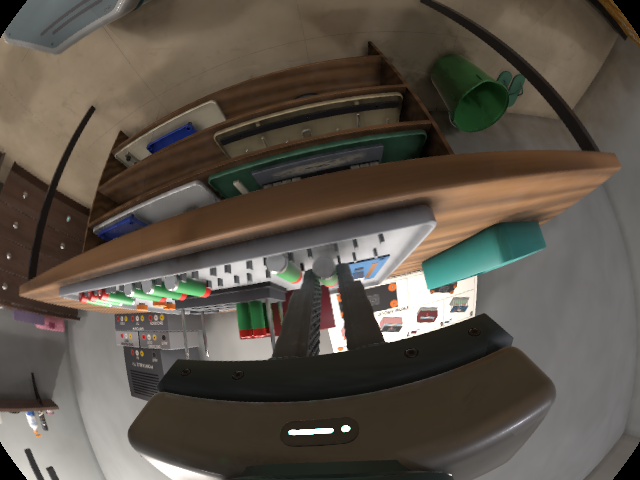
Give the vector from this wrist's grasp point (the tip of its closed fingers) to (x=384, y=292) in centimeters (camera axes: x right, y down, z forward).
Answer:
(14.6, 9.0, 31.4)

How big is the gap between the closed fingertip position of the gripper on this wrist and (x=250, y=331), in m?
0.168

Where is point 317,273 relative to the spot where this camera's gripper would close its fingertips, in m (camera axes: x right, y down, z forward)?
(-0.010, -0.009, -0.033)

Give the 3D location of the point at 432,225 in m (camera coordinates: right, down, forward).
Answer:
(0.081, -0.010, 0.151)

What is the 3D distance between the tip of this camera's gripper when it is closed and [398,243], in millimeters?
83

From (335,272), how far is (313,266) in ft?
0.060

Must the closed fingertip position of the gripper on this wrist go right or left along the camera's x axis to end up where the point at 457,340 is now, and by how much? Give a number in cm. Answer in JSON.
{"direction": "right", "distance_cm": 3.7}

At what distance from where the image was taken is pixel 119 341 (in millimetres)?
536

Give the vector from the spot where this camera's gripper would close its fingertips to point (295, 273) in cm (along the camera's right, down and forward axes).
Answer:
(-3.1, -0.4, 0.4)

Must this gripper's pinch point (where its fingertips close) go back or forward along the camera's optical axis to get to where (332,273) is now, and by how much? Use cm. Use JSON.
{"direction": "back", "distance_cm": 3.4}

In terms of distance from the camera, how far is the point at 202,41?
1.546 feet

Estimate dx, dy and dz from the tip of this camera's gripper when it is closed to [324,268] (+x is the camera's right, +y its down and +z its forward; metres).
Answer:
(-0.004, -0.013, -0.032)

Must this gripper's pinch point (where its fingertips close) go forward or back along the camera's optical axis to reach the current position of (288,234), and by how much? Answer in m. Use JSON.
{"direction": "back", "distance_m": 0.052}

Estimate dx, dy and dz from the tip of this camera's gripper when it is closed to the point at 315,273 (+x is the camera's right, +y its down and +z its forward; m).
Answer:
(-0.011, -0.009, -0.033)

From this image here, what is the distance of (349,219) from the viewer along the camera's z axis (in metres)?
0.152

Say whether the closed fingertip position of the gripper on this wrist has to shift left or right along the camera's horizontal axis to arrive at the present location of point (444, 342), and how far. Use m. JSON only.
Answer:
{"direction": "right", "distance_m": 0.033}

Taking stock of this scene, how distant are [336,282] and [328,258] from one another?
0.052 m

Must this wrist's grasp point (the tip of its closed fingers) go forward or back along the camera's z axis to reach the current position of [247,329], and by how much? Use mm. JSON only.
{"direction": "forward", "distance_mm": 87}

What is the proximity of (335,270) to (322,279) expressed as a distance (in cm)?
1.2

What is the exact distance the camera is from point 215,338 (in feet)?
2.393
